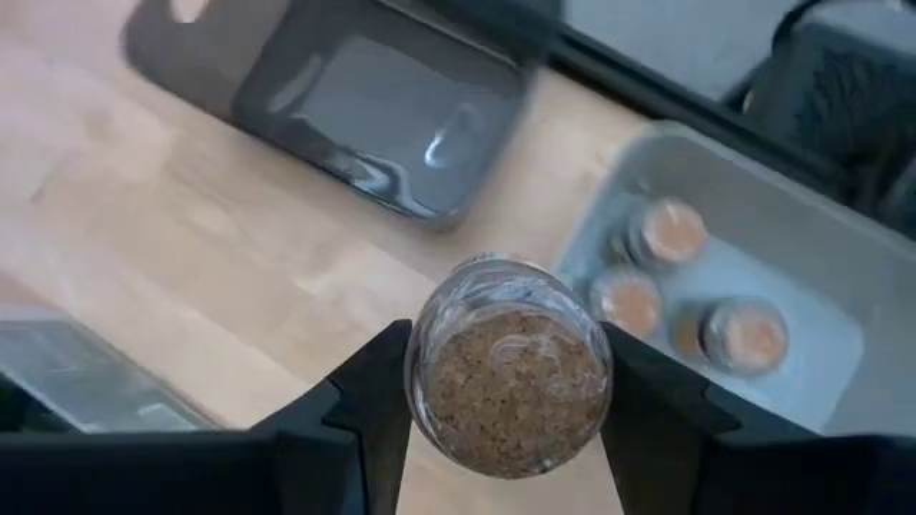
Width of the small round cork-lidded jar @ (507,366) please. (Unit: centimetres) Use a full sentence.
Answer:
The small round cork-lidded jar @ (507,366) measures 4.0 cm across.
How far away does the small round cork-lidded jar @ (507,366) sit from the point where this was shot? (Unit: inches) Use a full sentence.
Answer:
The camera sees the small round cork-lidded jar @ (507,366) at a depth of 3.1 in.
